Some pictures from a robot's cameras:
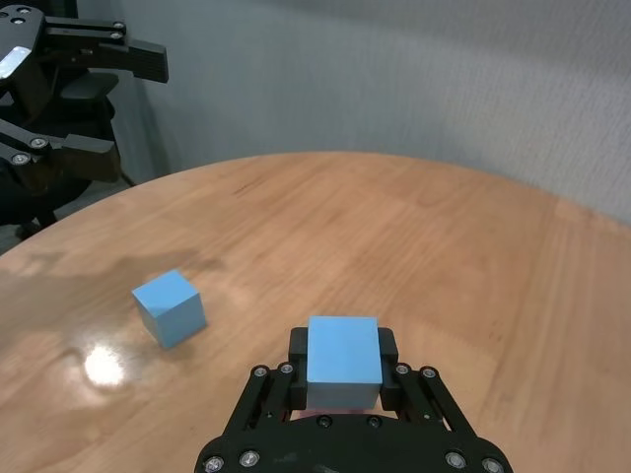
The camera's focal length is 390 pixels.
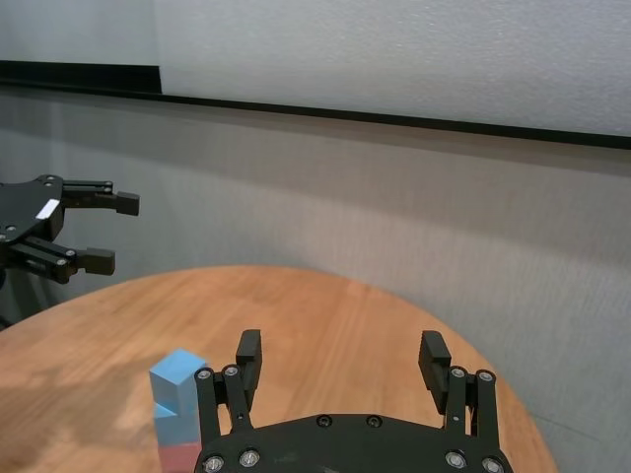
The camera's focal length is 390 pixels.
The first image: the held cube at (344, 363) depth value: 14 centimeters
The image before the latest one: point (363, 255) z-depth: 32 centimeters
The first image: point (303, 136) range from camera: 69 centimeters
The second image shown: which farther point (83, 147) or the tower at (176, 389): point (83, 147)
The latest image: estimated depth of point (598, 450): 48 centimeters
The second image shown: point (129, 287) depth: 56 centimeters
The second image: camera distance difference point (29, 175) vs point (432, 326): 59 centimeters
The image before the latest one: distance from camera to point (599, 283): 30 centimeters
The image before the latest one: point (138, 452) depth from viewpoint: 19 centimeters
